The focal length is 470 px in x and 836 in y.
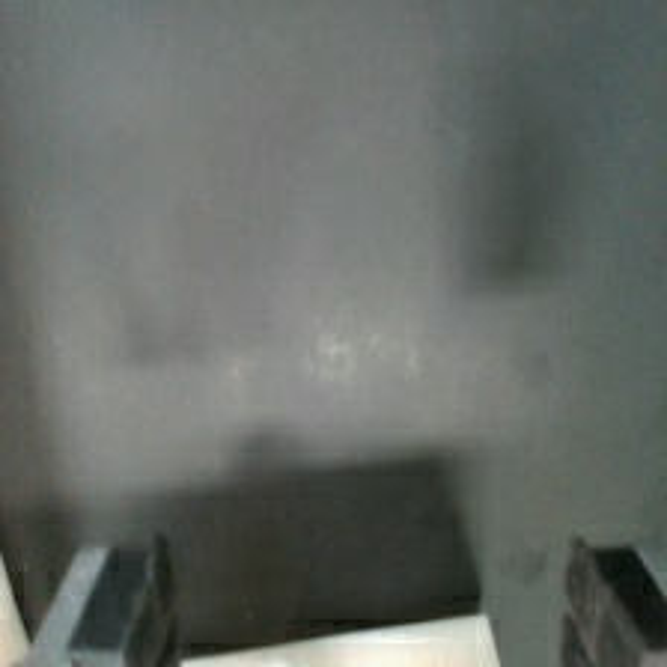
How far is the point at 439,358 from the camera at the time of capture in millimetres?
101

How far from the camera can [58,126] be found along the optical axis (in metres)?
0.078

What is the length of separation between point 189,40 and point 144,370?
0.129ft

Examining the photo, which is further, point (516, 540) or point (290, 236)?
point (516, 540)

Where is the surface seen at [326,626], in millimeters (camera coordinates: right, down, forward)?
(-3, 45, 125)

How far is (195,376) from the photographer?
3.80 inches

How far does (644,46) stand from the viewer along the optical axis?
0.275ft

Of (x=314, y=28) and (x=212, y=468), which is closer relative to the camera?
(x=314, y=28)

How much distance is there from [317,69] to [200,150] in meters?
0.022

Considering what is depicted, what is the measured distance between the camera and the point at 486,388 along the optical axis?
0.345ft

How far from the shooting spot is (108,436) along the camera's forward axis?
0.326ft

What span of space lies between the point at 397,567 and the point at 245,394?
49 millimetres

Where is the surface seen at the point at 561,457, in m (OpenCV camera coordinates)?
(0.054, 0.018, 0.114)

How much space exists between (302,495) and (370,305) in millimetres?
32

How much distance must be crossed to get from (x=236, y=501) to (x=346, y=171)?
5.1 centimetres

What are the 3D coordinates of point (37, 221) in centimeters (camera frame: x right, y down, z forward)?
(-5.3, -1.1, 8.3)

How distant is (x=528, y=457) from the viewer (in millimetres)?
113

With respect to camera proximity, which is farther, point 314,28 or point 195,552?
point 195,552

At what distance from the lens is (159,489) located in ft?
0.345

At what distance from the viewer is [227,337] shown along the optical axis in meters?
0.094

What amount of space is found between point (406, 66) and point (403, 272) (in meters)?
0.023
